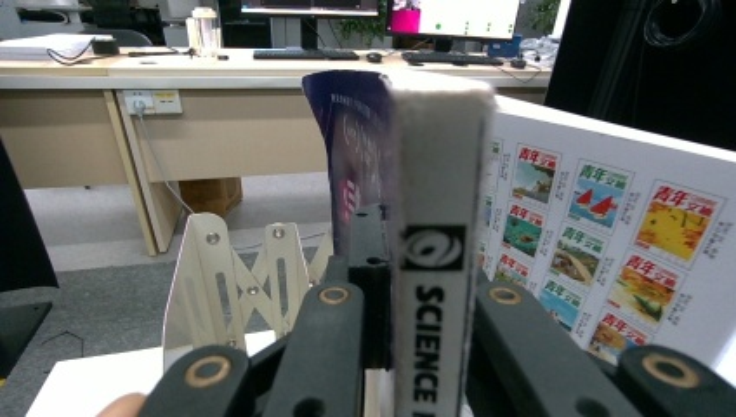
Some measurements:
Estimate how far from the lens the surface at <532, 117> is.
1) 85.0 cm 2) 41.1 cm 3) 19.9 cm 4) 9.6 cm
3)
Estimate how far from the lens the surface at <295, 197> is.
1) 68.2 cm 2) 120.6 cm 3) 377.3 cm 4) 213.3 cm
4)
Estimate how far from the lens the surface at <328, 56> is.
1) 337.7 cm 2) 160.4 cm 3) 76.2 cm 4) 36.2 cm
2)
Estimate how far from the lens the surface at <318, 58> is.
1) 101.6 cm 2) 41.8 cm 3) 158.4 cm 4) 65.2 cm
3)
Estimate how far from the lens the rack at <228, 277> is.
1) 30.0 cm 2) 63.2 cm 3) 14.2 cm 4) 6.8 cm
1)
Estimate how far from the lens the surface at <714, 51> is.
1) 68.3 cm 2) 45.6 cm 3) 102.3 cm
3)
